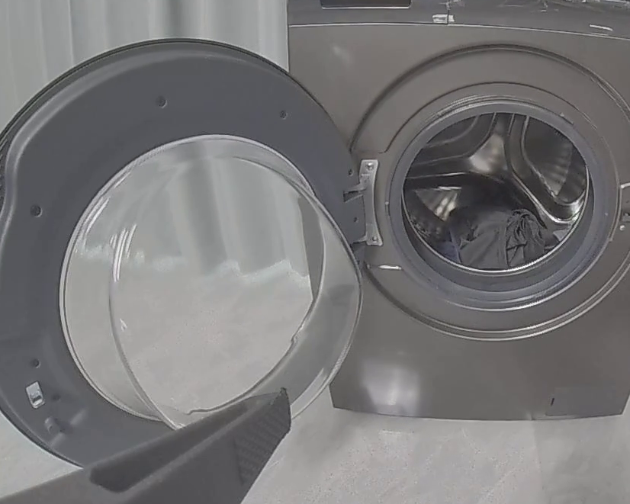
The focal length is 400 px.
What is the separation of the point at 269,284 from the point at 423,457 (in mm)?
473

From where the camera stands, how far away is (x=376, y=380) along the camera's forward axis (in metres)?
0.73

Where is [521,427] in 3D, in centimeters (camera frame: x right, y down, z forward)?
(37.8, 36.4, 68.7)

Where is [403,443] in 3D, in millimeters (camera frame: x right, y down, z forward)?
(148, 372, 729)

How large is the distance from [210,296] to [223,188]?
11.4 centimetres

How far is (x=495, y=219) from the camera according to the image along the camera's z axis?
2.202ft

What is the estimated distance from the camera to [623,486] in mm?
508

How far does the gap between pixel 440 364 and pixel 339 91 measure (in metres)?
0.48

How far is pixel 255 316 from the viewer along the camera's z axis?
0.48m

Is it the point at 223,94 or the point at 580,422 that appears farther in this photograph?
the point at 580,422

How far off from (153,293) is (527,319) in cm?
52.3

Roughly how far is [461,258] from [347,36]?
0.42 meters

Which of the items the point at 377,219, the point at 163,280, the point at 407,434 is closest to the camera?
the point at 163,280

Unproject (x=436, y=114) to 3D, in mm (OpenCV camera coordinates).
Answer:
(150, -179, 479)

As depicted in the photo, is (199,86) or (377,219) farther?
(377,219)

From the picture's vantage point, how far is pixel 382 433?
759 millimetres

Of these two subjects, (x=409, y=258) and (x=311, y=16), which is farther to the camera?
(x=409, y=258)

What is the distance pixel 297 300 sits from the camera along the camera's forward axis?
0.50 m

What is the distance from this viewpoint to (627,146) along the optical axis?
0.40 metres

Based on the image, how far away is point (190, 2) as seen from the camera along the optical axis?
102.2cm

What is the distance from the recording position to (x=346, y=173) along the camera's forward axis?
49.8cm

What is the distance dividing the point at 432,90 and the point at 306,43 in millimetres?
178

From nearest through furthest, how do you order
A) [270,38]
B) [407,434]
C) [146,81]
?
[146,81], [407,434], [270,38]
